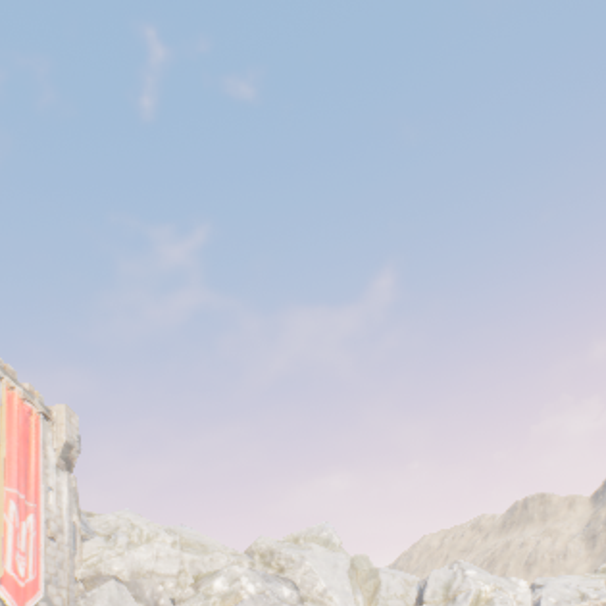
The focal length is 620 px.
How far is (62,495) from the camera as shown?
2607cm

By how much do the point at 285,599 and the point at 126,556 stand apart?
384 inches

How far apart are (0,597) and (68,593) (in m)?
5.03

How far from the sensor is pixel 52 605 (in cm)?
2238

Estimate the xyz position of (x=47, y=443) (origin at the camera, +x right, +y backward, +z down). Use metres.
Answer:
(-11.12, -26.14, 6.33)

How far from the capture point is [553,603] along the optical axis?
35.7m

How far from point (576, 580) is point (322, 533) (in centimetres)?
2157

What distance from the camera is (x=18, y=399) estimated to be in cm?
2432

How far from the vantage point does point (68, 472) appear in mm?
27217

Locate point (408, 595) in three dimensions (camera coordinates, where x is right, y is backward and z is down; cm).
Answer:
(727, -3928, 2031)

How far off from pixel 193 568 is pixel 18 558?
16.9m

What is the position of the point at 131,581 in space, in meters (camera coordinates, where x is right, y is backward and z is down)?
(-9.64, -32.35, 15.84)

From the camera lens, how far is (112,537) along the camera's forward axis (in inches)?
1343

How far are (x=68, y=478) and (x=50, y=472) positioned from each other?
60.4 inches

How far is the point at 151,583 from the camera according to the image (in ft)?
109

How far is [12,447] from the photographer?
22.7 metres

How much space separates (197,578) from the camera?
34.8 m
